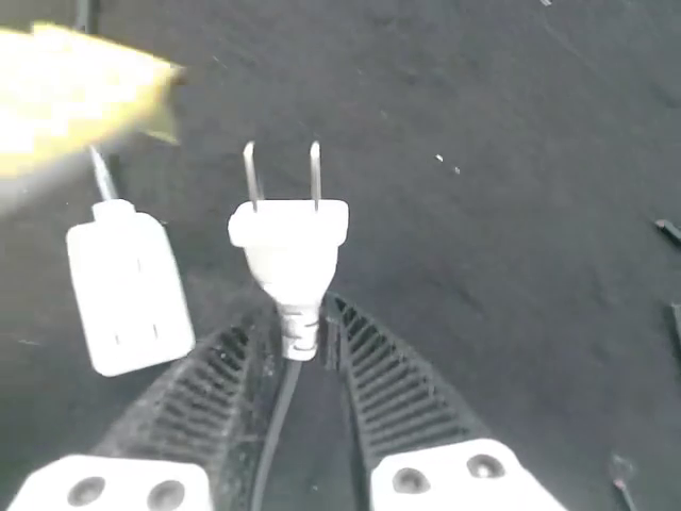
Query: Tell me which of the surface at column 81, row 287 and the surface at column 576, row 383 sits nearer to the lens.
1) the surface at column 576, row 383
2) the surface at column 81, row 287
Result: 2) the surface at column 81, row 287
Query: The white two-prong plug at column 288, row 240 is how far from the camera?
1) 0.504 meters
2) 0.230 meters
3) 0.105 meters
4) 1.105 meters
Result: 3) 0.105 meters
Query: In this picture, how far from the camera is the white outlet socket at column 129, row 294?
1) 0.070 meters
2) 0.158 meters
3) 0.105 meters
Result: 2) 0.158 meters
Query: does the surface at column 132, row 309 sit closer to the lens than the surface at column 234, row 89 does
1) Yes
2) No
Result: 1) Yes
